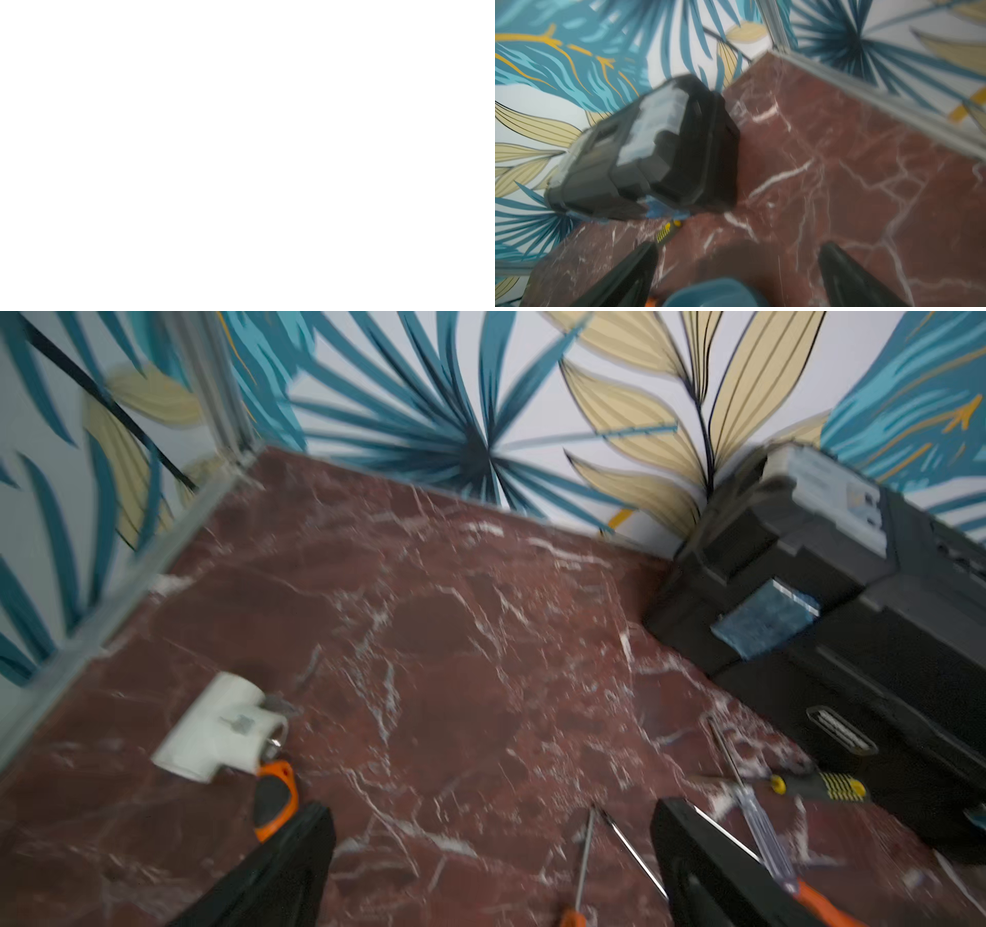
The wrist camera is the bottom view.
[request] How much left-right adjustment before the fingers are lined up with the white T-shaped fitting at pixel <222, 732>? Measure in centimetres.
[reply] It's 17.8 cm left.
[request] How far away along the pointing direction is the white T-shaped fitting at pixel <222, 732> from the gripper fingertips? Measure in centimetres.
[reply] I'd say 10.8 cm.
